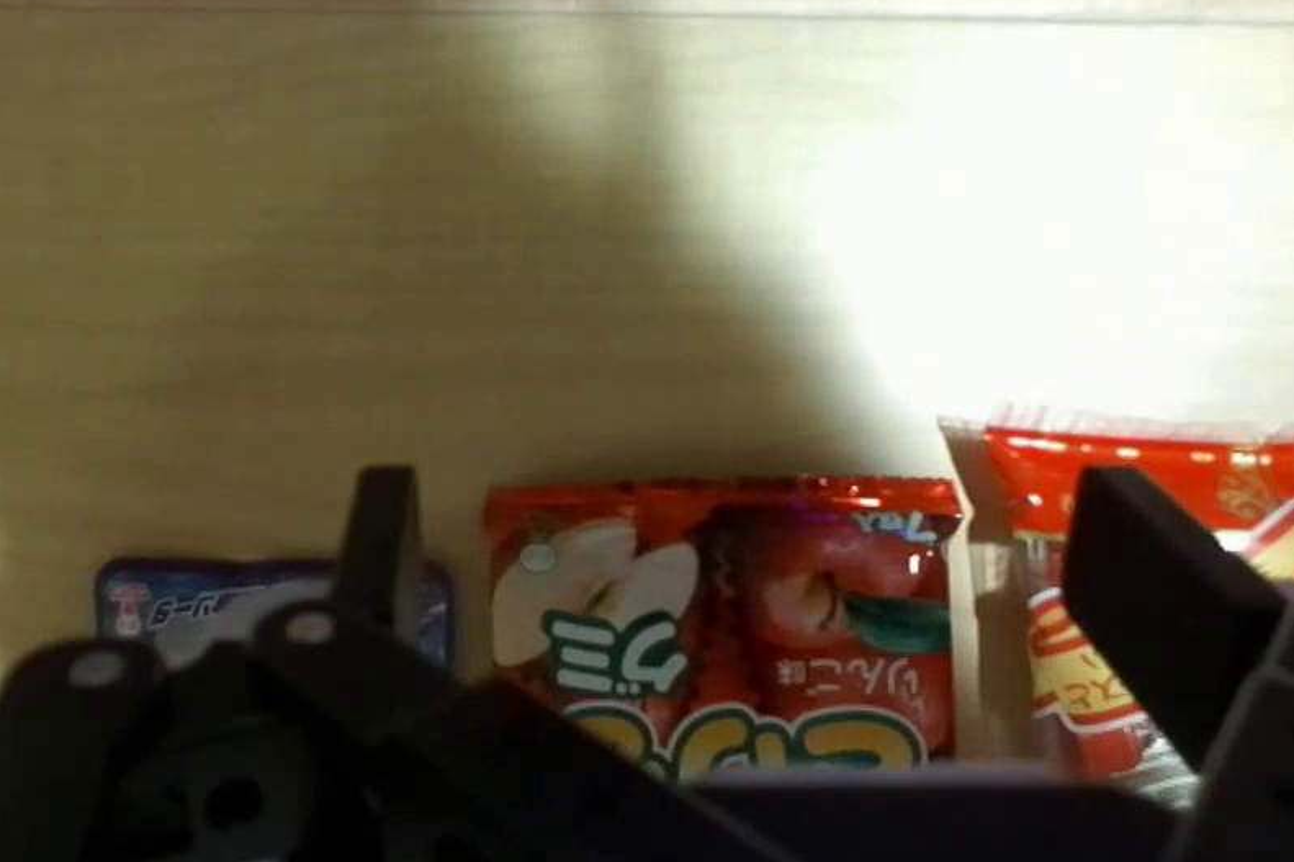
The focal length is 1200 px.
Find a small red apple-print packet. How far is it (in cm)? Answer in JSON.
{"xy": [720, 610], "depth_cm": 24.9}
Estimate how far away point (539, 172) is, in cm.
26.9
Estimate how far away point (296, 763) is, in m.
0.114
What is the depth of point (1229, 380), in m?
0.252
